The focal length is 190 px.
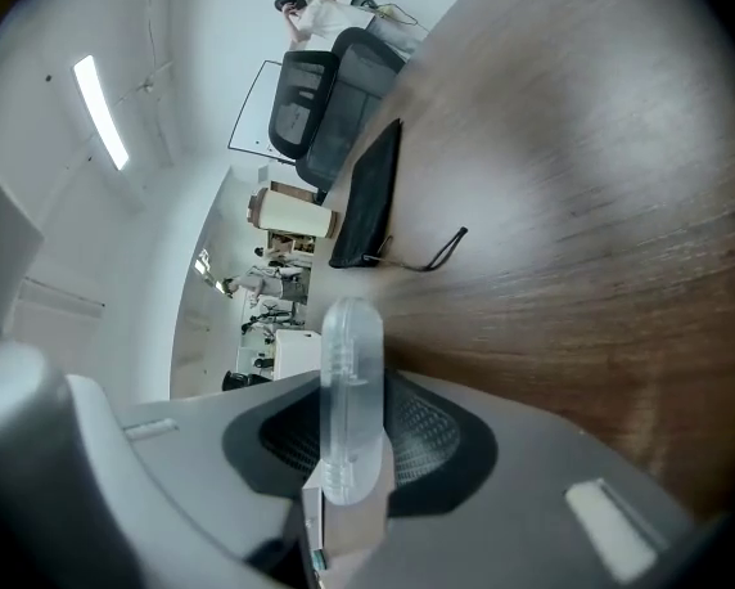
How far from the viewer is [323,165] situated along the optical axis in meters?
0.55

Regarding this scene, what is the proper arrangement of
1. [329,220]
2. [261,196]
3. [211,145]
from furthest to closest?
[211,145]
[329,220]
[261,196]

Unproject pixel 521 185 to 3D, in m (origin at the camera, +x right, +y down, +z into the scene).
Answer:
(0.077, -0.053, 0.073)

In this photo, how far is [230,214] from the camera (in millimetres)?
3808

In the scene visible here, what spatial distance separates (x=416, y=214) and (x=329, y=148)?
0.55m

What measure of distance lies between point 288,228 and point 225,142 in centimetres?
340.3

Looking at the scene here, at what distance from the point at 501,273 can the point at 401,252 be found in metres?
0.09

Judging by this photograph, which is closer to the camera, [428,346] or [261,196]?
[428,346]

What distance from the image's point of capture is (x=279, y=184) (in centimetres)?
316.3

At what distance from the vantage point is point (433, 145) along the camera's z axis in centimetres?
13.4

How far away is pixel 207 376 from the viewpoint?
4111 millimetres

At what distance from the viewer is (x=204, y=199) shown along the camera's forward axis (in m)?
2.18

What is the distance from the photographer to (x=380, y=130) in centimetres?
24.5

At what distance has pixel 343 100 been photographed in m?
0.39

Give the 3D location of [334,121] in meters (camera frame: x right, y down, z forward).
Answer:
(-0.097, -0.509, 0.444)

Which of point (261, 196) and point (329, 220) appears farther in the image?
point (329, 220)

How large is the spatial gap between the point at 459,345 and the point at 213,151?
4003mm
